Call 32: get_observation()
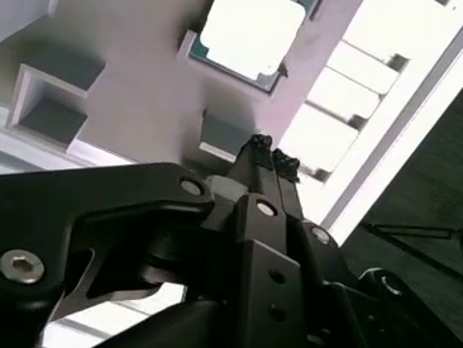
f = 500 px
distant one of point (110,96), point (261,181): point (110,96)
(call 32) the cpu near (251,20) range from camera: 251 millimeters
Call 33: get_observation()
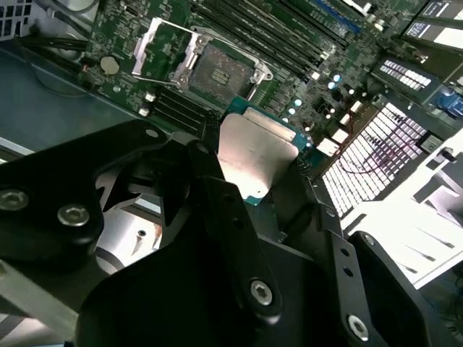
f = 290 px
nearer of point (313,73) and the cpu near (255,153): the cpu near (255,153)
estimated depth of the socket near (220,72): 322 millimeters
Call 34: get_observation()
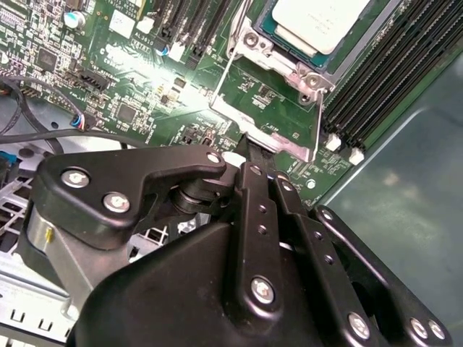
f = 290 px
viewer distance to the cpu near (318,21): 160 millimeters
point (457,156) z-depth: 149 millimeters
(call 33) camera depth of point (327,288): 77 millimeters
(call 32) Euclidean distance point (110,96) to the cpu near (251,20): 92 millimeters
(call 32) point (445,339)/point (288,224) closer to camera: point (445,339)
